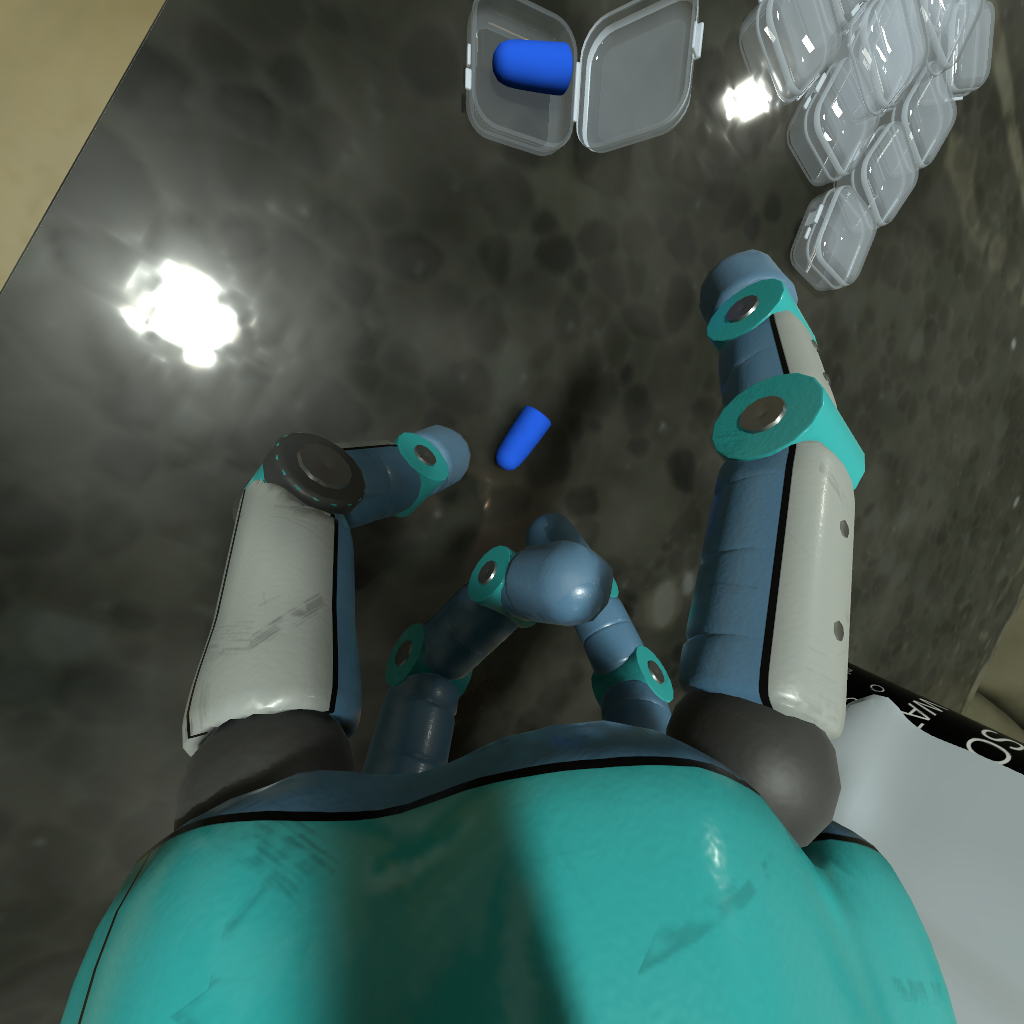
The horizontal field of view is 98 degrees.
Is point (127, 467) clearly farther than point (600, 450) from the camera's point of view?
No

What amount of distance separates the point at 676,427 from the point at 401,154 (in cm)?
14.5

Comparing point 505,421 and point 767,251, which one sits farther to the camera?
point 767,251

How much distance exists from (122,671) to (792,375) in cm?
18.0

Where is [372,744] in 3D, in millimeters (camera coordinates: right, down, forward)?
(-28, 47, 90)

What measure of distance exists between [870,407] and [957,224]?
0.118 m

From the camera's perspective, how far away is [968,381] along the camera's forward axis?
11.99 inches

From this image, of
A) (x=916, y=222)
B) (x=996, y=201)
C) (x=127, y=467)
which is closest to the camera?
(x=127, y=467)

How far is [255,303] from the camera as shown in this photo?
4.93 inches

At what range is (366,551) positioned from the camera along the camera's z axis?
0.153 m

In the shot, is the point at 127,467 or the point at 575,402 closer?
the point at 127,467

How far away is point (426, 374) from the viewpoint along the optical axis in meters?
0.149

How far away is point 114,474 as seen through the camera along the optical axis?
0.120 m

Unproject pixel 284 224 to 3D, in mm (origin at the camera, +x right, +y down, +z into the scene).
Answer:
(-64, -81, 124)

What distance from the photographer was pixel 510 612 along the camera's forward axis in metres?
0.089

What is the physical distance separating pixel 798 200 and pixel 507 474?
0.189m

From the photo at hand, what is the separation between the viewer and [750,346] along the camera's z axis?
2.77 inches

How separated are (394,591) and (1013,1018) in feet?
0.763

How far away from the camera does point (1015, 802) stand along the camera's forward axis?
14.2 centimetres

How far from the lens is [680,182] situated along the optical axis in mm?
176

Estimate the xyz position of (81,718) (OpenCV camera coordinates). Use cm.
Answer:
(-12.4, 6.0, 12.8)

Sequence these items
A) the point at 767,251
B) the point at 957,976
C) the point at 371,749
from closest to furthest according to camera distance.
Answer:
the point at 371,749
the point at 957,976
the point at 767,251

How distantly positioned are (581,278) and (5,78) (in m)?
0.555
